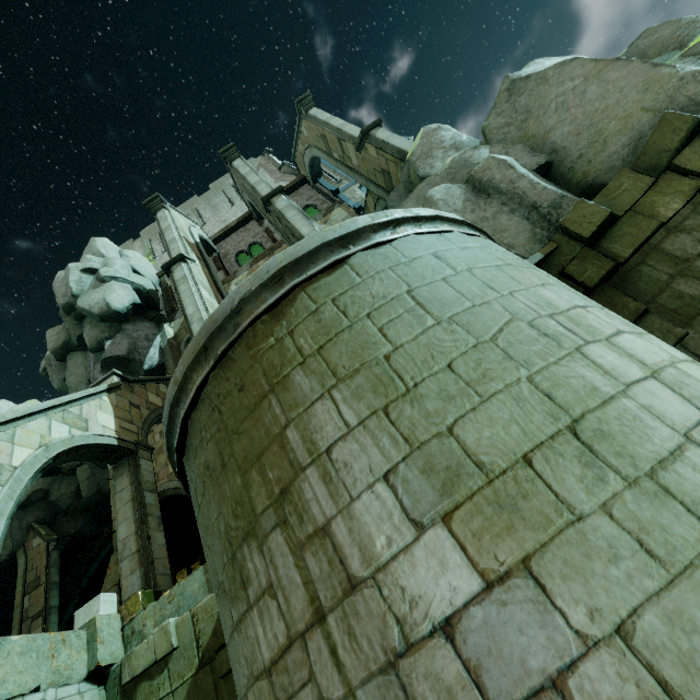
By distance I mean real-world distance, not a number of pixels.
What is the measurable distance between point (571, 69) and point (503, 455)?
9.02 meters

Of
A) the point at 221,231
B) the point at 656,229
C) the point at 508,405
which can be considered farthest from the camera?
the point at 221,231

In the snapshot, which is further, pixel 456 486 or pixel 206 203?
pixel 206 203

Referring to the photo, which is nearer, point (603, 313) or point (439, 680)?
point (439, 680)

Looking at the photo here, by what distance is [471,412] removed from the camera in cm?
222

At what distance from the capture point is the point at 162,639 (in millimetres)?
6023

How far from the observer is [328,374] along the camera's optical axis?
8.98 ft

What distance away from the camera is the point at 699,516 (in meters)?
1.69

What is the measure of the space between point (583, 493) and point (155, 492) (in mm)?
11179

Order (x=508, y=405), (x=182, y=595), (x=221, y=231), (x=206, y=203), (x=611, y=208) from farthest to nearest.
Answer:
1. (x=206, y=203)
2. (x=221, y=231)
3. (x=182, y=595)
4. (x=611, y=208)
5. (x=508, y=405)

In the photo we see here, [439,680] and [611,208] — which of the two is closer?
[439,680]

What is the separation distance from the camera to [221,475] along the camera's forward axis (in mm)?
3082

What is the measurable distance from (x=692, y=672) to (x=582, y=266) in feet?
18.2

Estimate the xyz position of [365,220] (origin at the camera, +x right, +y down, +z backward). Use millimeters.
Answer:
(168, -1371, -3701)

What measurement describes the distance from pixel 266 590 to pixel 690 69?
899 cm

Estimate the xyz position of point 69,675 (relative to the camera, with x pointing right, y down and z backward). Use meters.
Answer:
(-4.51, 5.23, -5.62)

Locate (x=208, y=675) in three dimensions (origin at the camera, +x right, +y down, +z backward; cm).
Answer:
(-227, 521, -560)

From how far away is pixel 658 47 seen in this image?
22.2ft

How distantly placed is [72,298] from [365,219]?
20.6m

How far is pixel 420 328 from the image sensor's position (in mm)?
2721

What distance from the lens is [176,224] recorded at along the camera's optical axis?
15383 millimetres

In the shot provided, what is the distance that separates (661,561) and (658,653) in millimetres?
357

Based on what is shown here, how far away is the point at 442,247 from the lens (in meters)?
3.50
